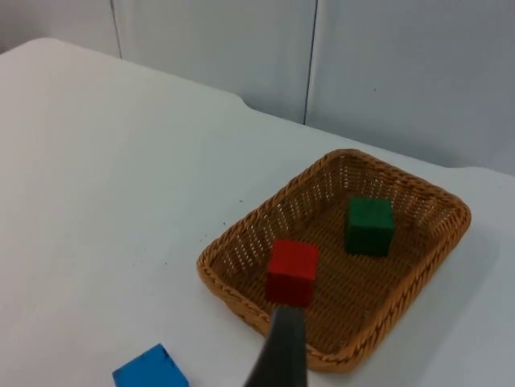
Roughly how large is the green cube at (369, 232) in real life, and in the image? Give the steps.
True span ~ 6.7 cm
Edge pixels: (368, 254), (371, 198)
Span in pixels = sqrt((371 - 368)**2 + (254 - 198)**2) = 56 px
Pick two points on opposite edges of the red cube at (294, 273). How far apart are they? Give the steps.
True span ~ 4.9 cm
Edge pixels: (267, 270), (315, 276)
Span in pixels = sqrt((315 - 267)**2 + (276 - 270)**2) = 48 px
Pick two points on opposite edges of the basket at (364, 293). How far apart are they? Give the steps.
True span ~ 19.7 cm
Edge pixels: (271, 197), (409, 304)
Span in pixels = sqrt((409 - 271)**2 + (304 - 197)**2) = 175 px
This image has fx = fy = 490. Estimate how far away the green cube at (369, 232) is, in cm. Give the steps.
Distance = focal length * true span / span in pixels = 490 * 6.7 / 56 = 58.6 cm
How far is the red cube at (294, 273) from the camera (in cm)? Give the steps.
Distance = focal length * true span / span in pixels = 490 * 4.9 / 48 = 50.0 cm
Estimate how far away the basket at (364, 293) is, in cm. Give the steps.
Distance = focal length * true span / span in pixels = 490 * 19.7 / 175 = 55.2 cm
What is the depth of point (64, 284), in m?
0.564
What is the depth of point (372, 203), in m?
0.582
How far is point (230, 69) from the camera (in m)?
0.865
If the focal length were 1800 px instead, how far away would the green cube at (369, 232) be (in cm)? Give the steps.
Distance = focal length * true span / span in pixels = 1800 * 6.7 / 56 = 215.4 cm
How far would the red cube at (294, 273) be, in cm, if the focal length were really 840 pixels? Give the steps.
Distance = focal length * true span / span in pixels = 840 * 4.9 / 48 = 85.8 cm
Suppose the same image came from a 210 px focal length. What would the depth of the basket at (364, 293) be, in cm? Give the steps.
Distance = focal length * true span / span in pixels = 210 * 19.7 / 175 = 23.6 cm
